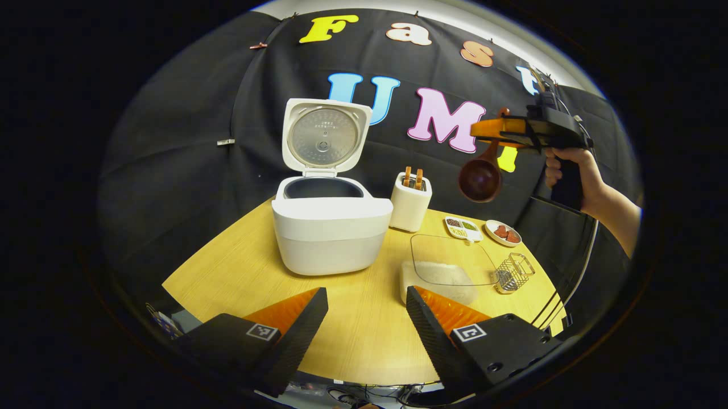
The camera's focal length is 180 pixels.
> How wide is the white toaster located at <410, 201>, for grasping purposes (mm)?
119 mm
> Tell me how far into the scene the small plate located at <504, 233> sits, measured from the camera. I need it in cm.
63.7 cm
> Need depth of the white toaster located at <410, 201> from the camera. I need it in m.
0.532 m
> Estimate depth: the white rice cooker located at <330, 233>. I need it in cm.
29.0 cm
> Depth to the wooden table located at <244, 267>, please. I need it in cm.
32.7 cm
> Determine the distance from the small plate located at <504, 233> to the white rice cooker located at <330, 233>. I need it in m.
0.768 m
